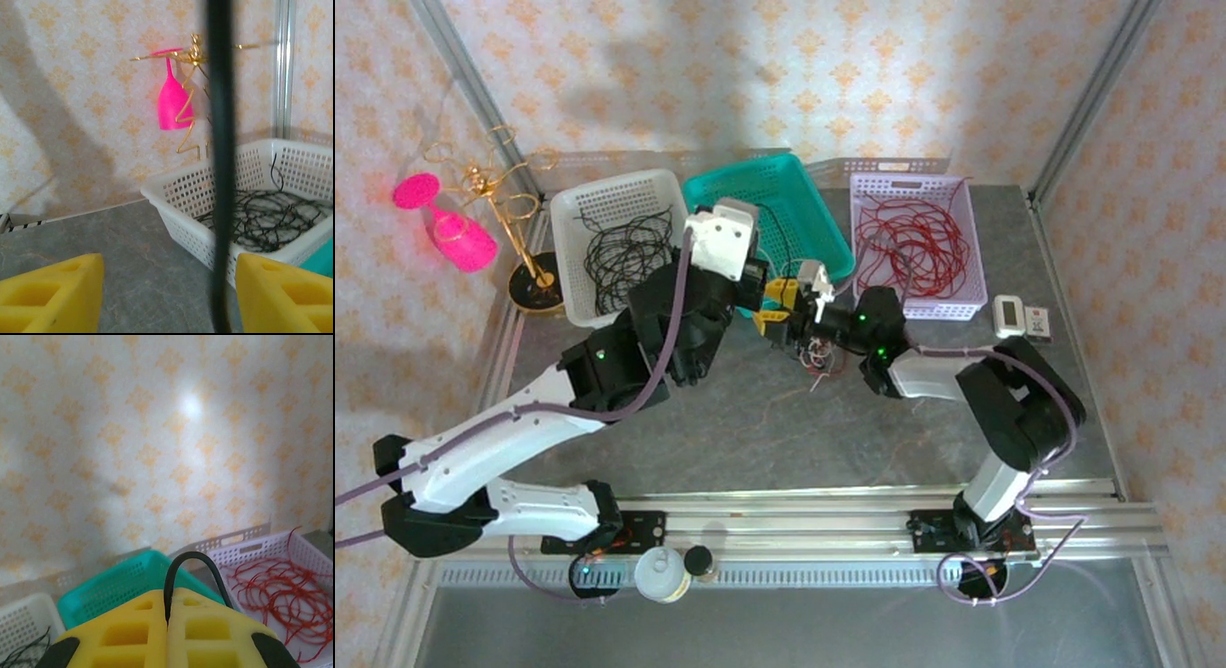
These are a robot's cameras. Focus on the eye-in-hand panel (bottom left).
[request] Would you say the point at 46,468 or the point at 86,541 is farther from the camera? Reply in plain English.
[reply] The point at 86,541 lies farther out.
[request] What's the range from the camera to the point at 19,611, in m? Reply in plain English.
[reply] Roughly 0.59 m from the viewpoint.
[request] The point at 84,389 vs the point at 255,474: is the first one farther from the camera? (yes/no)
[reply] No
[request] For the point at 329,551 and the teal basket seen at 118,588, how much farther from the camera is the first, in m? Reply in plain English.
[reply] 0.11 m behind.
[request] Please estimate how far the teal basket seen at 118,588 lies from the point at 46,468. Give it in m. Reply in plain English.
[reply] 0.32 m
